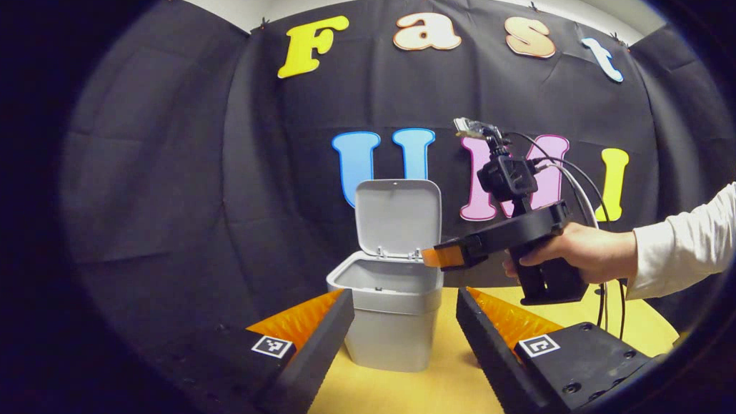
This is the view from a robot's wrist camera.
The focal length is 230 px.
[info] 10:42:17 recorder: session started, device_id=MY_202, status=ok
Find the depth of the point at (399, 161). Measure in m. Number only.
0.704

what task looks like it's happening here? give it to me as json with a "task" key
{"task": "using hand-held grippers to work with a small container on a table"}

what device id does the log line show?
the device id is MY_202.

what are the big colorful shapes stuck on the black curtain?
letters of the alphabet

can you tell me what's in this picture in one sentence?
a wide-angle view from a gripper shows a small grey bin with its lid open on a yellow table, a hand holding another black gripper, and colorful letters on a black curtain behind.

